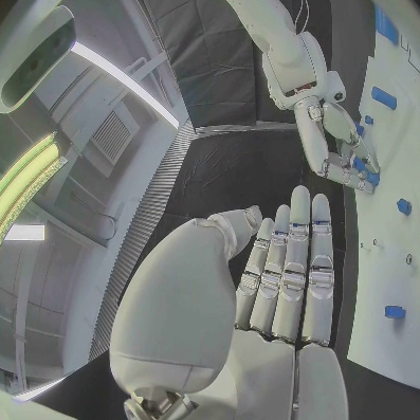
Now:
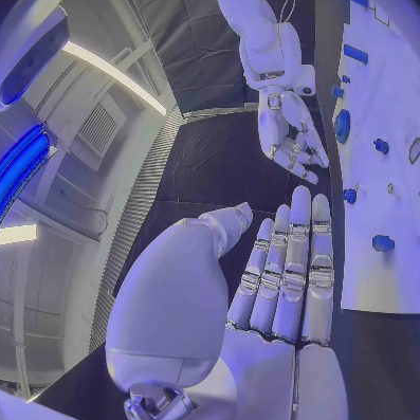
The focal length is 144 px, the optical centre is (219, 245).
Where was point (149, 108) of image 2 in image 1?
[162, 120]
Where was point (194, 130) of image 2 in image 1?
[205, 146]
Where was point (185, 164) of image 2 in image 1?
[196, 179]
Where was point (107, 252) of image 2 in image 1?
[114, 259]
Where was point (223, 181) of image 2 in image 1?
[233, 200]
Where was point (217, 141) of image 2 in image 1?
[228, 158]
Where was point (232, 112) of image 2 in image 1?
[243, 130]
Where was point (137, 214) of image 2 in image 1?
[145, 224]
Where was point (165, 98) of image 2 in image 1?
[178, 111]
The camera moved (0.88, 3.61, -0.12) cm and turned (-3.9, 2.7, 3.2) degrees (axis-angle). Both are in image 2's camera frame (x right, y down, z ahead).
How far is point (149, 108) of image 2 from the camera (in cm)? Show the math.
Match in image 1: (162, 120)
Lens distortion: too large to triangulate
Depth ≈ 159.5 cm
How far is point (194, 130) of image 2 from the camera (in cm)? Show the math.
Match in image 1: (205, 146)
Lens distortion: too large to triangulate
Depth ≈ 123.1 cm
